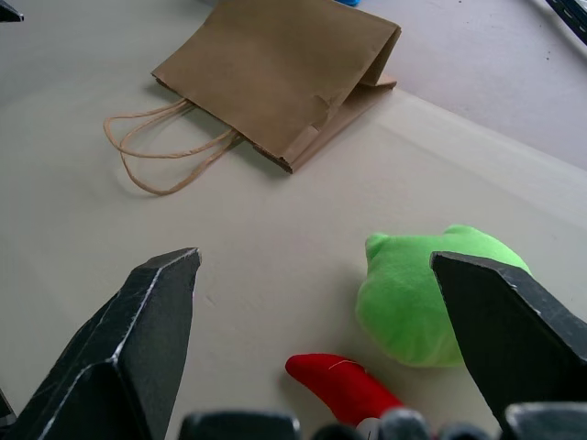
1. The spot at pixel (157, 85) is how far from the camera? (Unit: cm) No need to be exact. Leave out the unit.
37
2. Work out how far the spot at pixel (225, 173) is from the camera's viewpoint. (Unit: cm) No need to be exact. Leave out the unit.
30
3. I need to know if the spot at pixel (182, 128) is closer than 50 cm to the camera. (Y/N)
Y
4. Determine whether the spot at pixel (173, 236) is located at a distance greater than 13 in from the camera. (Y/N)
N
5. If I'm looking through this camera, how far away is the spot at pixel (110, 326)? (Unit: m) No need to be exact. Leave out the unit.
0.06
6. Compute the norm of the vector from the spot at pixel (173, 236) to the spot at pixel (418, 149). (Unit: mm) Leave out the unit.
211
